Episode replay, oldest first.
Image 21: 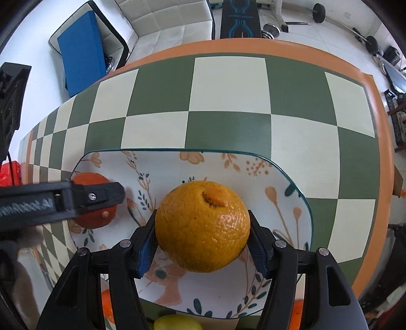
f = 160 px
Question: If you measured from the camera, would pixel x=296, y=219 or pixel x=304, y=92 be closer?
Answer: Closer: pixel x=296, y=219

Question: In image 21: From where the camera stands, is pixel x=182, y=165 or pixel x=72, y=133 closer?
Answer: That would be pixel x=182, y=165.

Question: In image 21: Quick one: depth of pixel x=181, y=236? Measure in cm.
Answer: 7.5 cm or so.

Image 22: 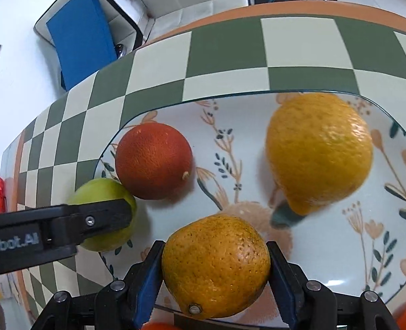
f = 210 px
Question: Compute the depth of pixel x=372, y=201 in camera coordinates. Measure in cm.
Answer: The camera is 10.5 cm from pixel x=372, y=201.

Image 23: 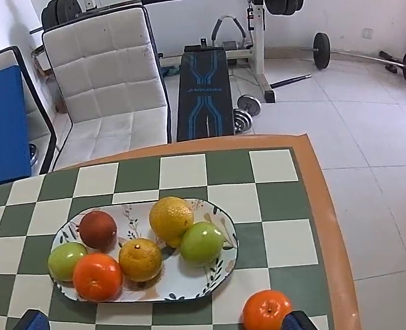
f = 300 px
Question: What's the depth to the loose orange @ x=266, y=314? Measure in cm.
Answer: The camera is 31.3 cm from the loose orange @ x=266, y=314.

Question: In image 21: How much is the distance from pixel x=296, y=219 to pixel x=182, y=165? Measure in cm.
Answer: My estimate is 10.1 cm.

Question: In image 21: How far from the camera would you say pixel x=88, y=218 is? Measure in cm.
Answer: Pixel x=88, y=218 sits about 10.6 cm away.

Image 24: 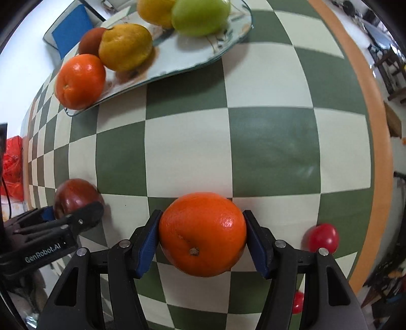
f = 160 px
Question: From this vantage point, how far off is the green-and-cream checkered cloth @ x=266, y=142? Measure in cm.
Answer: Somewhere near 11.8 cm.

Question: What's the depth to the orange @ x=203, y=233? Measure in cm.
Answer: The orange @ x=203, y=233 sits about 7.9 cm away.

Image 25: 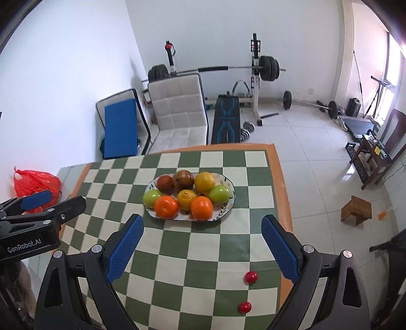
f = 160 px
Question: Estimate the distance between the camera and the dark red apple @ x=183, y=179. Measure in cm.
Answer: The depth is 43.8 cm.

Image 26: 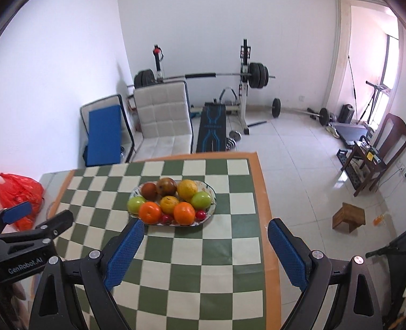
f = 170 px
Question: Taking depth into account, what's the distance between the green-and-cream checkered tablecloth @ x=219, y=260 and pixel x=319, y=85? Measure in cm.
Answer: About 283.6 cm.

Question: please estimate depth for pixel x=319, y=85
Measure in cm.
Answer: About 193.1 cm from the camera.

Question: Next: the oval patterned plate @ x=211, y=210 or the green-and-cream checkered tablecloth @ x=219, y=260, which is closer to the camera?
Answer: The closer one is the green-and-cream checkered tablecloth.

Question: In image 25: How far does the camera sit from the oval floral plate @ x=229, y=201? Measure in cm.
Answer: I'd say 42.8 cm.

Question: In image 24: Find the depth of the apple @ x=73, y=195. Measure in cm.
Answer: Roughly 10.7 cm.

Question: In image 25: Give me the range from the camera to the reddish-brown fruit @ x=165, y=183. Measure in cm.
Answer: It's about 45.2 cm away.

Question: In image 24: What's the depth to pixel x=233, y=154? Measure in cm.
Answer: The camera is 12.5 cm from pixel x=233, y=154.

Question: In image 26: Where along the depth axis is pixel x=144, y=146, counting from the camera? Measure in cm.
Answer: About 121.7 cm.

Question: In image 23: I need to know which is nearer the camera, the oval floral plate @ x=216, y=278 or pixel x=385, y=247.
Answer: That's the oval floral plate @ x=216, y=278.

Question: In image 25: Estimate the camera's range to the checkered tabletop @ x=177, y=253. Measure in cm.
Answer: 37.3 cm, roughly.

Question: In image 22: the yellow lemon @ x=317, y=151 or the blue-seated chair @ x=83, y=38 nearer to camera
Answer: The nearer one is the yellow lemon.

